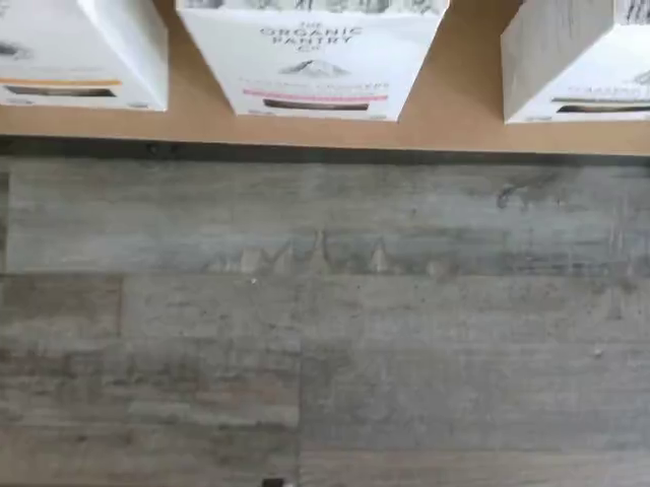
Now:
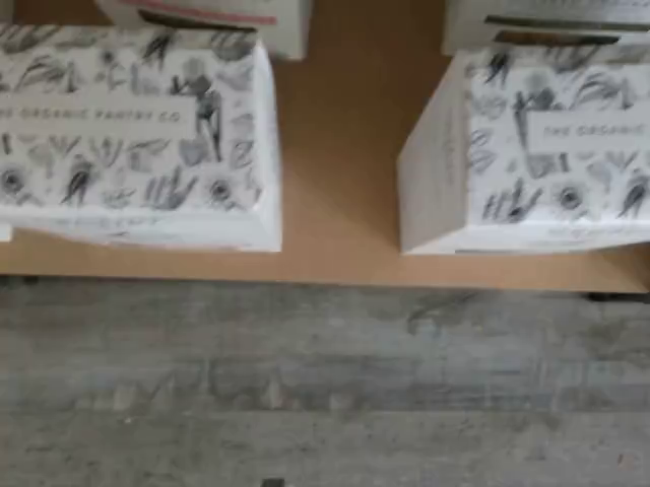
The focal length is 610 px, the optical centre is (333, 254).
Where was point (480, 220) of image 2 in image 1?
[624, 20]
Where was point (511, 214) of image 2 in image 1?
[647, 16]
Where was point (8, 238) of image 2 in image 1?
[164, 108]
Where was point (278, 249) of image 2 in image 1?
[396, 118]
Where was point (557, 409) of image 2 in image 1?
[632, 275]
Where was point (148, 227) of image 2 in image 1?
[335, 51]
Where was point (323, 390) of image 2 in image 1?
[422, 257]
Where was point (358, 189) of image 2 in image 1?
[465, 64]
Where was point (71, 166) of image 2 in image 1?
out of view
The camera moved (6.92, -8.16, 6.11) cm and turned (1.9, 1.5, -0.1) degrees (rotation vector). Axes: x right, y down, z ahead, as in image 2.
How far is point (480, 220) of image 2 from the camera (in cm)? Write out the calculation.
Match in image 1: (624, 20)
Lens distortion: small
Without the rotation = (624, 20) rotated by (-1.9, -1.5, 0.1) degrees = (602, 46)
Disparity in y = 46 - 220 = -174 px
Pixels from centre = 46 - 254 = -208 px
Depth = (focal length × move down - pixels from centre × move ahead) / disparity = (610 × (-8.16) - (-208) × 6.11) / (-174) = (-4977.6 - (-1270.88)) / (-174) = -3706.72 / (-174) = 21.3 cm
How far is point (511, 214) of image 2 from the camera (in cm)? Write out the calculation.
Match in image 1: (647, 16)
Lens distortion: small
Without the rotation = (647, 16) rotated by (-1.9, -1.5, 0.1) degrees = (624, 42)
Disparity in y = 42 - 214 = -172 px
Pixels from centre = 42 - 254 = -212 px
Depth = (focal length × move down - pixels from centre × move ahead) / disparity = (610 × (-8.16) - (-212) × 6.11) / (-172) = (-4977.6 - (-1295.32)) / (-172) = -3682.28 / (-172) = 21.4 cm
